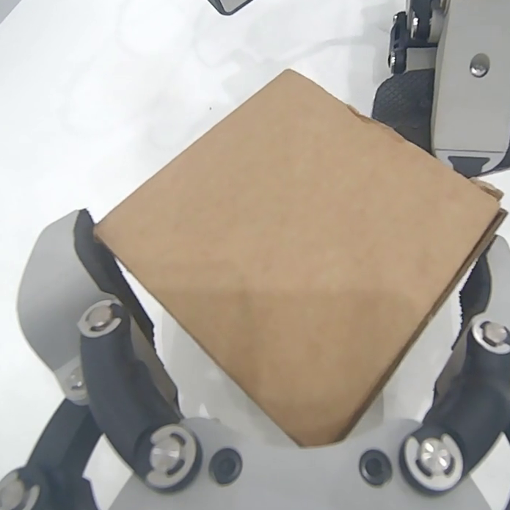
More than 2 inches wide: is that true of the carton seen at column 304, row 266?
yes

